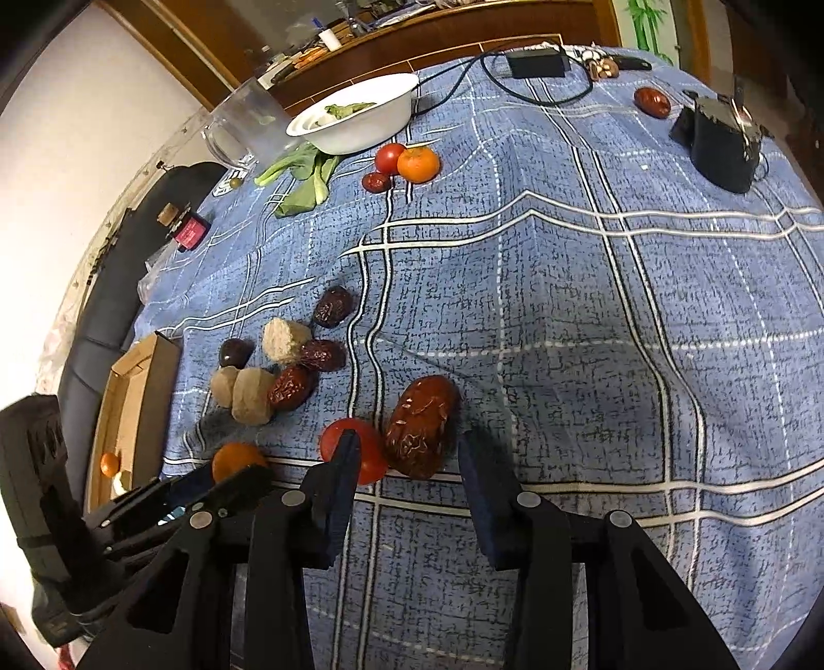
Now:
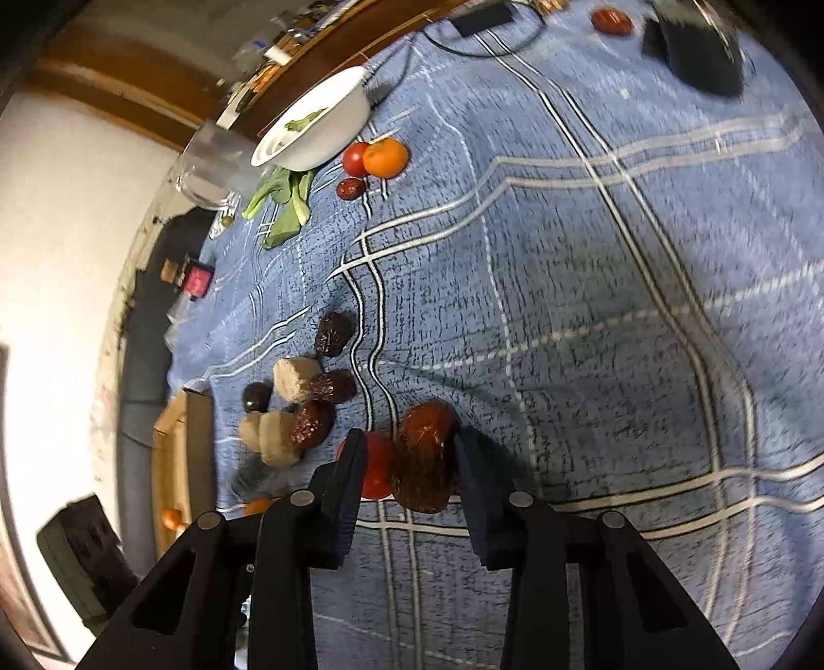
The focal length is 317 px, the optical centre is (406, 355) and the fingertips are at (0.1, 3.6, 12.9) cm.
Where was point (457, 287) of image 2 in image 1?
[463, 290]
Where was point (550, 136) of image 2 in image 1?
[572, 185]
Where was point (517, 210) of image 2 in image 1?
[534, 237]
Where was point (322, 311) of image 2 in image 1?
[328, 283]
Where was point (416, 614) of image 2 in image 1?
[368, 590]
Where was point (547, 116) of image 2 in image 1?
[573, 168]
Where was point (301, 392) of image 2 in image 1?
[289, 353]
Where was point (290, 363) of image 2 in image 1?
[286, 324]
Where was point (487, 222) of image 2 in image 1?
[503, 241]
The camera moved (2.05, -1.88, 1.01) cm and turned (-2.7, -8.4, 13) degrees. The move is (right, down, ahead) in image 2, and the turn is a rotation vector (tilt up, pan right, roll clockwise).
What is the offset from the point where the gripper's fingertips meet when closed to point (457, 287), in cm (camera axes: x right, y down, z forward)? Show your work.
Match in image 1: (463, 290)
Lens distortion: small
With the camera's turn undone = (463, 290) rotated by (2.7, 8.4, -13) degrees = (494, 255)
Disparity in x = 494 − 457 = 37 px
Pixels from centre = 494 − 406 = 88 px
Depth = (focal length × move right − pixels from centre × move ahead) / disparity = (317 × 2.05 − 88 × 1.01) / 37 = (649.85 − 88.88) / 37 = 560.97 / 37 = 15.2 cm
Right of the camera = (x − centre x) × depth / focal length = (457 − 406) × 15.2 / 317 = 2.4 cm
Down from the camera = (y − centre y) × depth / focal length = (287 − 355) × 15.2 / 317 = -3.3 cm
Offset = (right, down, depth) − fingertips = (2.4, -3.3, 15.2) − (0.1, 3.6, 12.9) = (2.3, -6.9, 2.3) cm
Would closing now pinch that exact spot? no
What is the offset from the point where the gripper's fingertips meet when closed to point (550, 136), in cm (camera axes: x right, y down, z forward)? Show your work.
Match in image 1: (572, 185)
Lens distortion: too large to triangulate
Depth ≈ 12.4 cm
Right of the camera ≈ 7.6 cm
Down from the camera ≈ -11.5 cm
Offset = (right, down, depth) − fingertips = (7.6, -11.5, 12.4) − (0.1, 3.6, 12.9) = (7.5, -15.1, -0.5) cm
Would closing now pinch that exact spot? no
